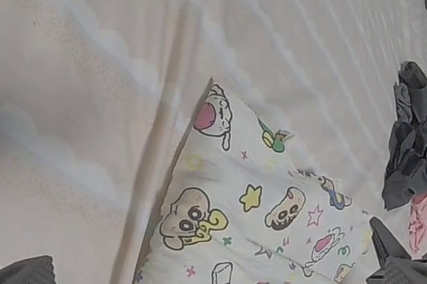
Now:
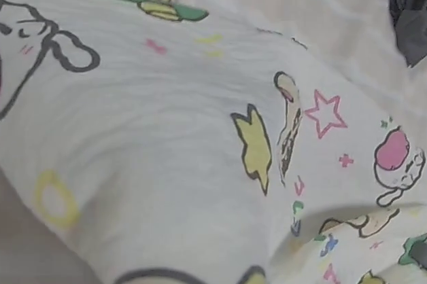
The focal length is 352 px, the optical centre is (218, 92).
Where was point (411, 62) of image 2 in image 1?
[388, 207]
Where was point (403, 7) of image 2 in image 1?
[396, 168]
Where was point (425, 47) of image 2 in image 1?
[402, 201]
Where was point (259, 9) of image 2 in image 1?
[321, 165]
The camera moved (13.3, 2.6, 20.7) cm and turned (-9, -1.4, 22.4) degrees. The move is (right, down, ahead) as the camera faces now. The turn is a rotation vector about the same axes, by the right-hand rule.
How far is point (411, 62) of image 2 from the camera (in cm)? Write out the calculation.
In image 1: (388, 207)
Lens distortion: too large to triangulate
Depth by eye: about 52.6 cm
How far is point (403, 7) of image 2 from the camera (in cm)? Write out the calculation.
In image 1: (396, 168)
Lens distortion: too large to triangulate
Depth by eye: about 53.3 cm
